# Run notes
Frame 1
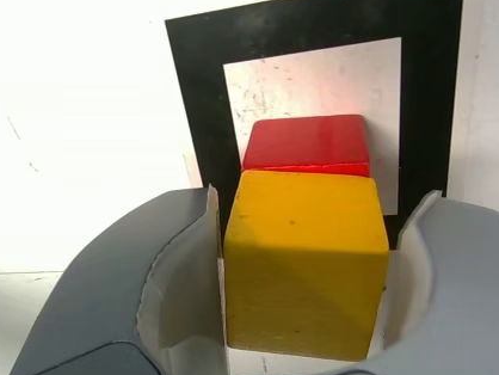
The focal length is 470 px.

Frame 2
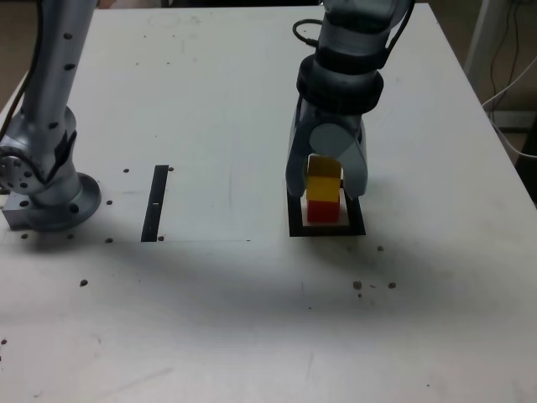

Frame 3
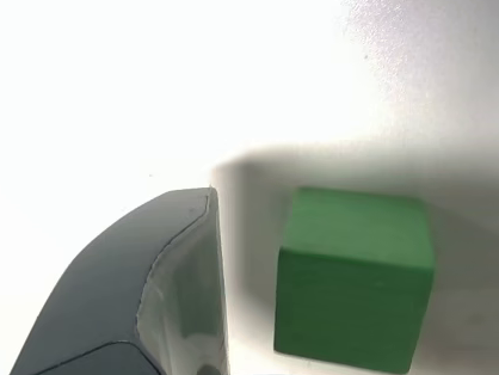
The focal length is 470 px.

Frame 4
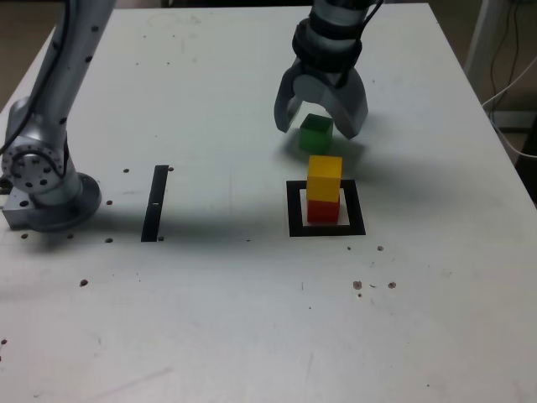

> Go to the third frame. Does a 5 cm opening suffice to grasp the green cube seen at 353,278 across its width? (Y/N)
Y
